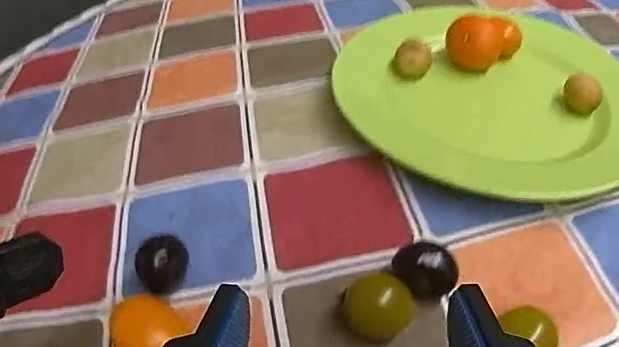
[INFO] required jaw opening for the green fruit located at (378, 305): 2.7 cm
[INFO] the orange located at (143, 323) observed depth: 16.7 cm
